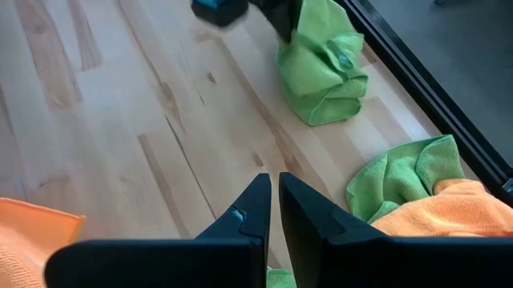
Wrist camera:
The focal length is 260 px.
Q1. Could you estimate how far the lime green towel @ column 280, row 276 is from the fingertips of the gripper in cm?
A1. 21.3 centimeters.

